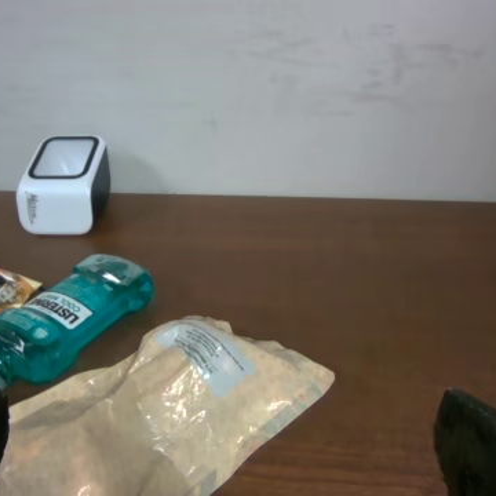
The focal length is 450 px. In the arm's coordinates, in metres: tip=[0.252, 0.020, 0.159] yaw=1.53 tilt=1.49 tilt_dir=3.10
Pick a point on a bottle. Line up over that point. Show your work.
Bottle: at (35, 336)
Spot straight below the gripper: below the image
Error right in the image ≈ -0.138 m
Error up in the image ≈ 0.183 m
Image right, in the arm's axes = (cos(yaw), sin(yaw)) = (cos(1.53), sin(1.53)) = (0.041, 0.999)
Image up, in the arm's axes = (-sin(yaw), cos(yaw)) = (-0.999, 0.041)
Move = error right * image right + error up * image up = -0.138 * (0.041, 0.999) + 0.183 * (-0.999, 0.041) = (-0.188, -0.130) m
Goal = tip + move = (0.252, 0.020) + (-0.188, -0.130) = (0.064, -0.110) m
Length of the move = sqrt((-0.188)^2 + (-0.130)^2) = 0.229 m
Lined up before moving (within 0.02 m)? 0.229 >= 0.02, so no
